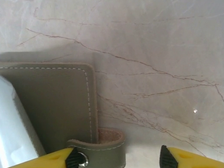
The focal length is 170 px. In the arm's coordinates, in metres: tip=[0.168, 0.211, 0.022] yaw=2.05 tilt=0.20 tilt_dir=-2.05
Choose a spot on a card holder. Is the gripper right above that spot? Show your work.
Card holder: pixel (54, 96)
Going straight down, the gripper lands at: (119, 156)
Gap right in the picture: about -0.037 m
Gap up in the picture: about 0.031 m
Picture right, in the arm's axes = (cos(yaw), sin(yaw)) = (cos(2.05), sin(2.05)) = (-0.461, 0.887)
Picture up, in the arm's axes = (-sin(yaw), cos(yaw)) = (-0.887, -0.461)
Move = gap right * picture right + gap up * picture up = -0.037 * (-0.461, 0.887) + 0.031 * (-0.887, -0.461) = (-0.010, -0.047) m
Goal = tip + move = (0.168, 0.211) + (-0.010, -0.047) = (0.158, 0.164) m
Length of the move = sqrt((-0.010)^2 + (-0.047)^2) = 0.048 m
Lined up (within 0.02 m)? 0.048 >= 0.02, so no
